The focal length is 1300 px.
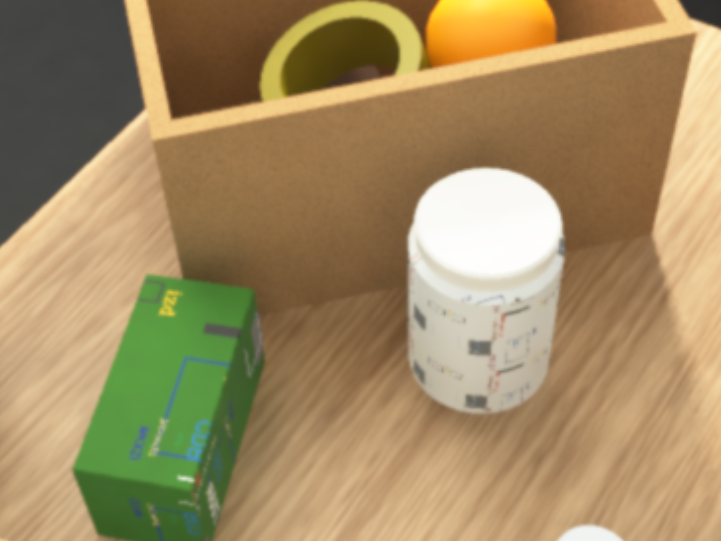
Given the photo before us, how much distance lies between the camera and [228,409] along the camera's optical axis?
2.347 ft

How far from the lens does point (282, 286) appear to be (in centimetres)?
80.0

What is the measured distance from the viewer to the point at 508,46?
29.80 inches

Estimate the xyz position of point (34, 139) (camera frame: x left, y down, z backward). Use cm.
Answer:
(55.5, -22.3, -218.0)

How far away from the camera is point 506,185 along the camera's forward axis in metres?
0.704

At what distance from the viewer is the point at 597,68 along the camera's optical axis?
0.719m

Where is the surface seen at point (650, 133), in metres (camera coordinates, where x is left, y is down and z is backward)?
(-0.169, -0.080, -0.772)

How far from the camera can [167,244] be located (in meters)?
0.856

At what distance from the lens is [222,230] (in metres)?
0.747

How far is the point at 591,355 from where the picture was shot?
0.792 m

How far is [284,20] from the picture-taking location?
0.883 meters
